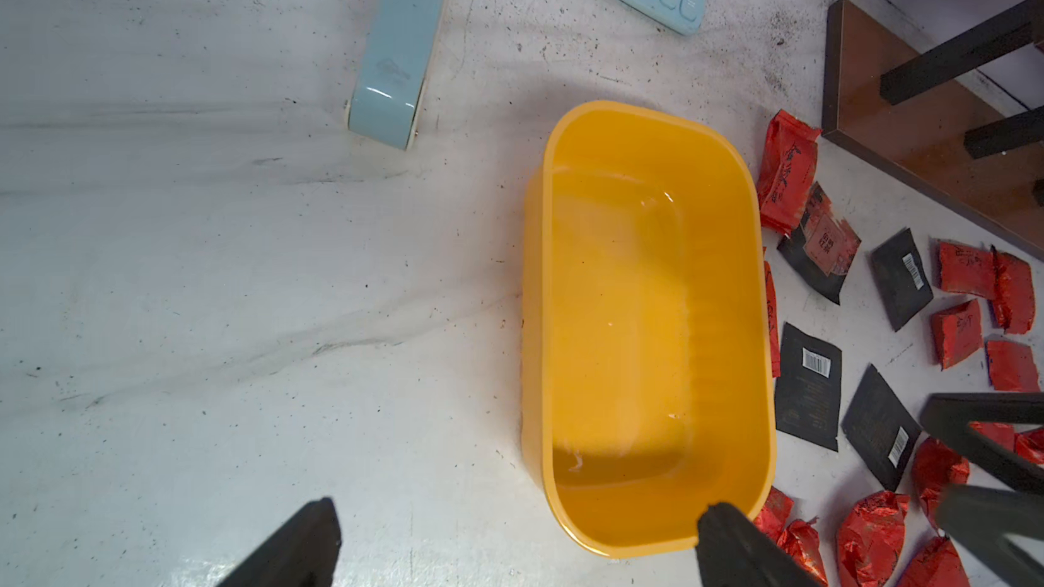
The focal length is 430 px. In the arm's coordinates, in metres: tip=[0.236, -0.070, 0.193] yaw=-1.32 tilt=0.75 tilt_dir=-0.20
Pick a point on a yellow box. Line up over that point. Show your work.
Yellow box: pixel (649, 331)
Going straight down, the gripper lands at: (413, 432)
Error right in the picture ≈ 0.172 m
Error up in the picture ≈ 0.062 m
Picture right, in the arm's axes = (cos(yaw), sin(yaw)) = (cos(-1.32), sin(-1.32)) = (0.248, -0.969)
Picture up, in the arm's axes = (-sin(yaw), cos(yaw)) = (0.969, 0.248)
Move = error right × picture right + error up × picture up = 0.172 × (0.248, -0.969) + 0.062 × (0.969, 0.248) = (0.103, -0.151) m
New position = tip + move = (0.236, -0.070) + (0.103, -0.151) = (0.339, -0.221) m
Length of the move = √(0.103² + (-0.151)²) = 0.183 m
Lined up before moving (within 0.02 m)? 0.183 ≥ 0.02, so no
